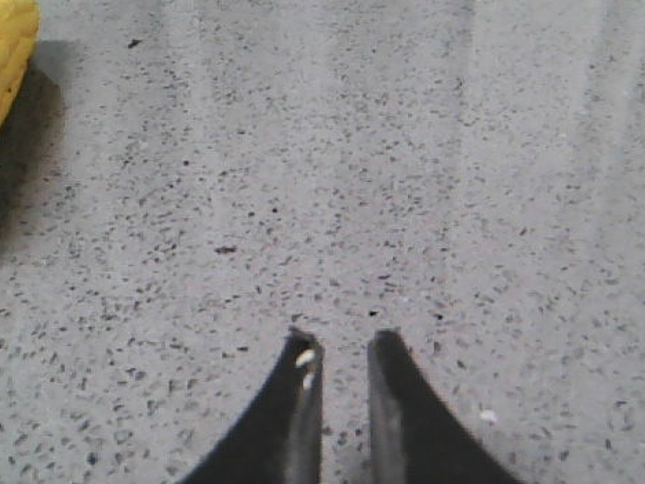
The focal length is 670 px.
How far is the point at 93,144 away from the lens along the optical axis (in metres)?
0.247

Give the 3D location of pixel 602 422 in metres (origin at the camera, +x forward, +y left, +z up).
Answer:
(0.154, -0.063, -0.040)

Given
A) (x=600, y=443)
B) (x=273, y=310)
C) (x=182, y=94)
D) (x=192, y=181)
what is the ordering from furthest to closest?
(x=182, y=94) → (x=192, y=181) → (x=273, y=310) → (x=600, y=443)

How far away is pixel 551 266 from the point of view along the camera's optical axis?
192 millimetres

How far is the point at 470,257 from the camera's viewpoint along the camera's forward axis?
0.644ft

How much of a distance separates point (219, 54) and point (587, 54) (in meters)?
0.166

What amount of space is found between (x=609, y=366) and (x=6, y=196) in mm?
187

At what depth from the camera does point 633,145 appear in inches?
9.42

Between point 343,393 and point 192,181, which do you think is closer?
point 343,393

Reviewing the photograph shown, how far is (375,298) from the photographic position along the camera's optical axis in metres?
0.184

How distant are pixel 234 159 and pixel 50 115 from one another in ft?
0.268

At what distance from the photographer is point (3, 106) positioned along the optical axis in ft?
0.768

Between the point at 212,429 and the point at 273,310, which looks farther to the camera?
the point at 273,310

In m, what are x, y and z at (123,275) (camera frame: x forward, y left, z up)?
(0.193, 0.056, -0.009)

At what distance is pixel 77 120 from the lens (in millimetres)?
259

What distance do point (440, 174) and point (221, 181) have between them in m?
0.074

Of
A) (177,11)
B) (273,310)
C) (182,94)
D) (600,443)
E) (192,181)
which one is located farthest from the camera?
(177,11)

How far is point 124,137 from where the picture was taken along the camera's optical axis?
9.84 inches

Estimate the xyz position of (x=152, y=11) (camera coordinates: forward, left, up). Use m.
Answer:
(0.342, 0.087, 0.118)

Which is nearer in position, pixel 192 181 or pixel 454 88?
pixel 192 181

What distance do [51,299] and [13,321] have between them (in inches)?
0.42

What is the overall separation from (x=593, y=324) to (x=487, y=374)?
0.112 ft

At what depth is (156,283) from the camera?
7.51 inches
